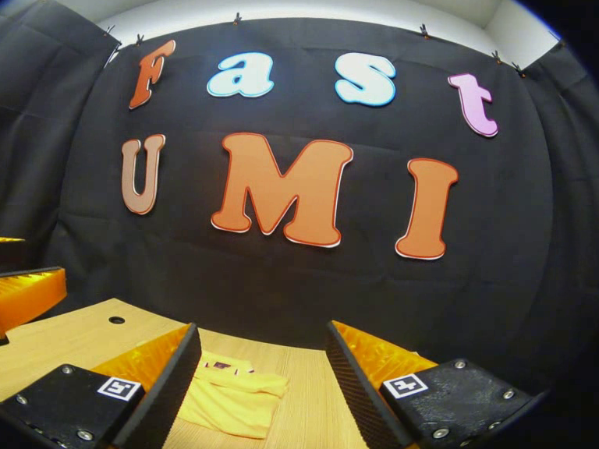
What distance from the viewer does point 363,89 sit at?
60.9cm

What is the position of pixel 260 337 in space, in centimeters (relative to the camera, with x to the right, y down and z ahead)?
(-10.3, 38.7, 67.9)

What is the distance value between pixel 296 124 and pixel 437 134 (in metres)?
0.410

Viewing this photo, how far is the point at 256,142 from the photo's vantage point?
0.626m

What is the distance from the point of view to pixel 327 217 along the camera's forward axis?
63.1 centimetres

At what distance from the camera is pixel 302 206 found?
63.2cm

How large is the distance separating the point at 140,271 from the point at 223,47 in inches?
36.34

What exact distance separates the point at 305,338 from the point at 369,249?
0.348 meters

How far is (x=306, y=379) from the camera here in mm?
505

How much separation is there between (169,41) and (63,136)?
1.920 ft

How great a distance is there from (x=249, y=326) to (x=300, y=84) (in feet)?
2.685

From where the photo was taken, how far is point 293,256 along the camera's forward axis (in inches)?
25.54

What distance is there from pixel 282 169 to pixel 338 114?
23.7cm

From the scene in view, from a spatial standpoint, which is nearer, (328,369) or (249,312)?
(328,369)

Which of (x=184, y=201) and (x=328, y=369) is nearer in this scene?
(x=328, y=369)

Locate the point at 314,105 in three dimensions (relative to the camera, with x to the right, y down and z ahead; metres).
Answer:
(0.054, -0.370, 0.620)

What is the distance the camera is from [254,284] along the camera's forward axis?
664 millimetres

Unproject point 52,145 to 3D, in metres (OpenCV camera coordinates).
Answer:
(-0.842, -0.317, 0.501)

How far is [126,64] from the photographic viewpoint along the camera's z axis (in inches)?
23.61

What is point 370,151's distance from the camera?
0.611 m
